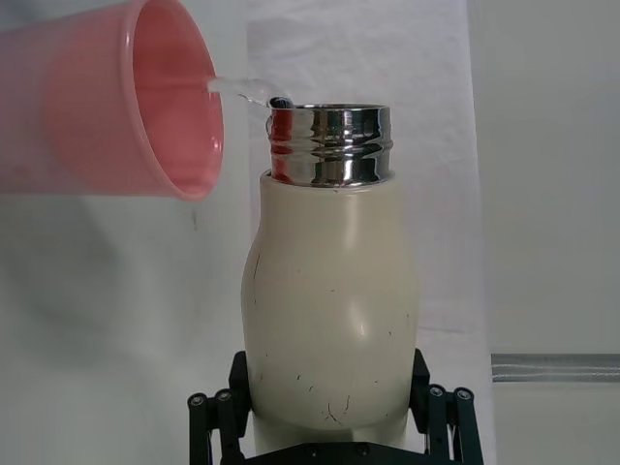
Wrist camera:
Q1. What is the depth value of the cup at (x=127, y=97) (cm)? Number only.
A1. 9.9

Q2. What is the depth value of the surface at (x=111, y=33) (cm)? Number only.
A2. 10.0

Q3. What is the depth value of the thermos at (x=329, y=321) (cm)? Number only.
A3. 12.8

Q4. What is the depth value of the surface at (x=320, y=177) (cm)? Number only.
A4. 12.1

